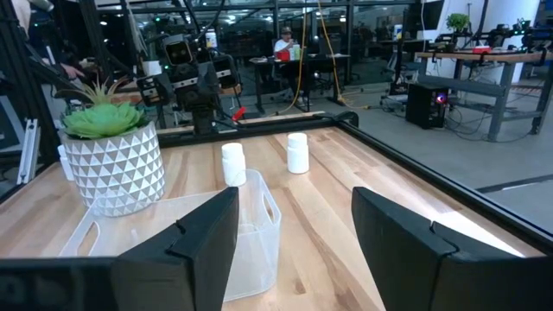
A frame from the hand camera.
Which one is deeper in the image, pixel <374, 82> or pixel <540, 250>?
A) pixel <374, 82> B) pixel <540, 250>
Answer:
A)
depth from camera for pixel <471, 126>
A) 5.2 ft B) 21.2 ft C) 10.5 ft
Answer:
C)
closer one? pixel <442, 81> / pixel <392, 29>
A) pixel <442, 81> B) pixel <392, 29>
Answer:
A)
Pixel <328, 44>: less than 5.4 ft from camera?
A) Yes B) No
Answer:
B)
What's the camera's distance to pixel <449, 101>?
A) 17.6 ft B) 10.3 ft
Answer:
B)
